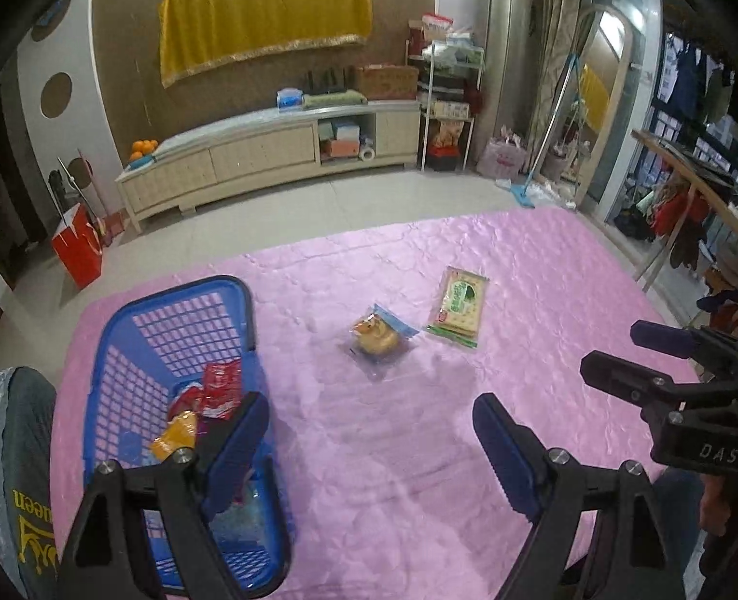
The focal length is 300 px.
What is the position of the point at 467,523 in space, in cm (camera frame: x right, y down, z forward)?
(9.9, 22.0, 22.0)

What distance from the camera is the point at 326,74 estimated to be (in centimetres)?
136.1

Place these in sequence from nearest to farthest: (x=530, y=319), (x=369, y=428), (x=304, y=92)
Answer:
(x=369, y=428) < (x=530, y=319) < (x=304, y=92)

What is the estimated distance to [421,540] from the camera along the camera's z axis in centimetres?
21.0

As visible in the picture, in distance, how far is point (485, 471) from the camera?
0.841 ft

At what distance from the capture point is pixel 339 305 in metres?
0.41

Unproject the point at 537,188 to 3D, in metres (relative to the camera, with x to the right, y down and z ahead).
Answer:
(1.079, -0.724, 1.581)

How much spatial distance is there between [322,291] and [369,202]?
3.604ft

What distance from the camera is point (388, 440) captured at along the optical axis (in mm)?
285

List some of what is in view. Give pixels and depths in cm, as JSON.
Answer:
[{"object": "orange packet", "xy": [174, 436], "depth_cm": 21.4}, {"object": "green cracker pack", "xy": [459, 306], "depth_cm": 38.6}, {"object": "mop", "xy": [522, 196], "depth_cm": 151.5}, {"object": "pink table cover", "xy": [413, 472], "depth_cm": 26.0}, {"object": "blue plastic basket", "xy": [123, 356], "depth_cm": 23.5}]

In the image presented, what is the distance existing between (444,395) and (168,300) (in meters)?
0.32

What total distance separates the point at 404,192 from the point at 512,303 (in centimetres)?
121.1

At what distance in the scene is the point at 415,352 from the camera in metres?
0.36

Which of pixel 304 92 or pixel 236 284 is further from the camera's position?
pixel 304 92

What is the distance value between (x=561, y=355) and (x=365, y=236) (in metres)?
0.37

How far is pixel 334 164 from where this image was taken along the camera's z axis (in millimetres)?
1522

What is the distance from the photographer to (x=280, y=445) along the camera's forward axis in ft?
0.91

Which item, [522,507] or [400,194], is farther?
[400,194]
